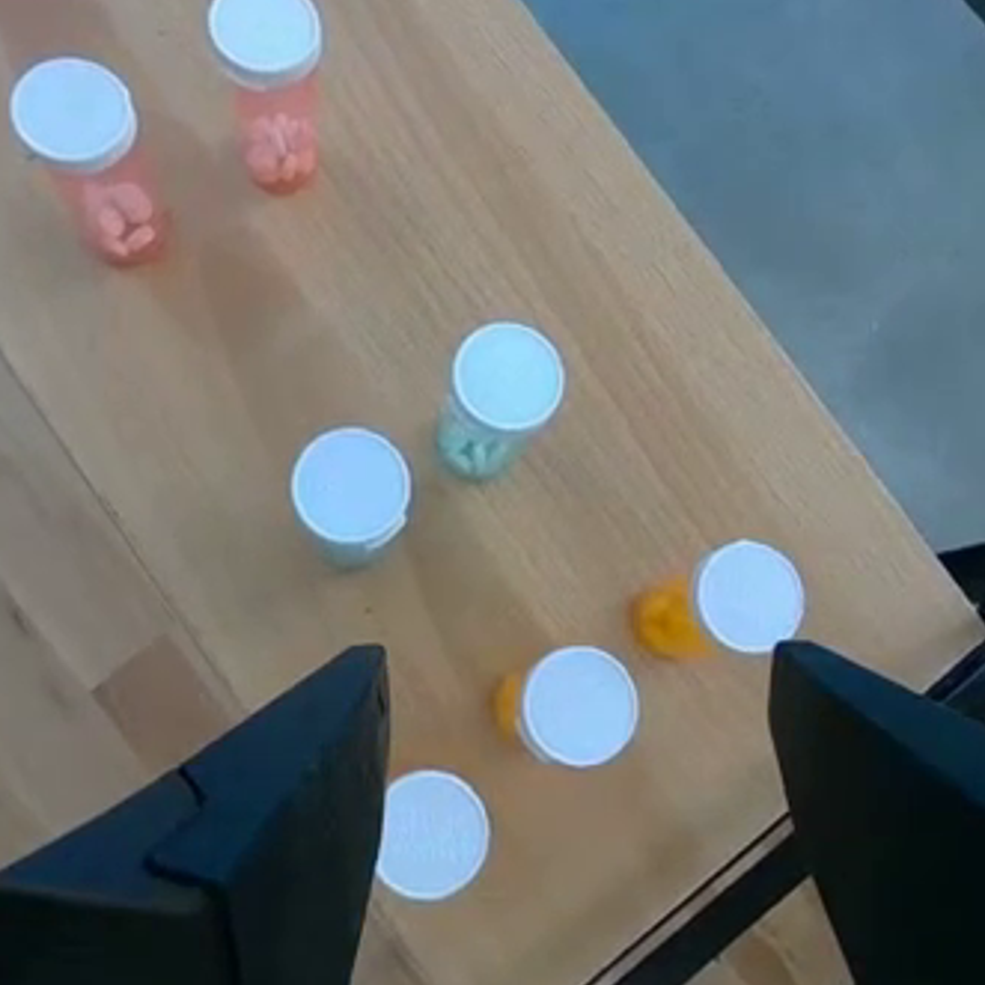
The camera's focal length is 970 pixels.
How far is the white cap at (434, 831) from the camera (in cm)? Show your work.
Actual size ≈ 2.6 cm
Edge pixels: (426, 898), (443, 771)
Size in the image = √((443 - 426)² + (898 - 771)²) = 128 px
Depth = focal length · actual size / size in the image = 970 · 2.6 / 128 = 19.7 cm
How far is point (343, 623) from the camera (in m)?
0.27
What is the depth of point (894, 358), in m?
1.46
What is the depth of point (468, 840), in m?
0.20
